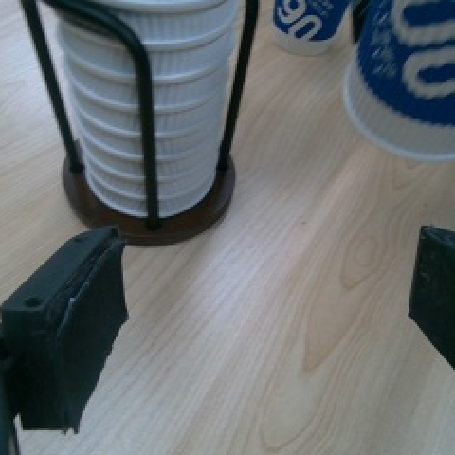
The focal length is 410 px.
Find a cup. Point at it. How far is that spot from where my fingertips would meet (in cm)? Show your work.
Where the fingertips would meet: pixel (261, 250), depth ≈ 11.2 cm
Cup: pixel (306, 18), depth ≈ 35.5 cm
Forward = object depth - fingertip depth = 35.5 - 11.2 = 24.3 cm
Right of the fingertips ≈ 6.2 cm
Down from the fingertips ≈ -18.8 cm
Straight-line distance = √(forward² + right² + down²) = √(24.3² + 6.2² + (-18.8)²) = 31.3 cm
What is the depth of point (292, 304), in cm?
22.5
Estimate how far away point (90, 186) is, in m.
0.242
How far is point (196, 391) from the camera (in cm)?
19.2
